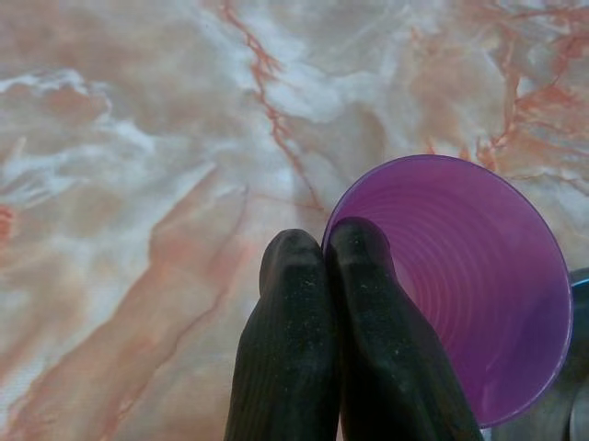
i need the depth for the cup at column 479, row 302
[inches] 5.3 inches
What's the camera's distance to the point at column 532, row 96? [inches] 11.8 inches
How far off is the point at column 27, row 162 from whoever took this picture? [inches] 7.9 inches
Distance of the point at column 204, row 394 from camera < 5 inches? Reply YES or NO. NO
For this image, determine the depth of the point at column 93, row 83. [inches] 9.3 inches
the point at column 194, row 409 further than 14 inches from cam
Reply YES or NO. NO
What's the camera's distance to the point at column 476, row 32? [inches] 13.1 inches
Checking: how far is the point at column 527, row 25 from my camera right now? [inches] 14.0 inches
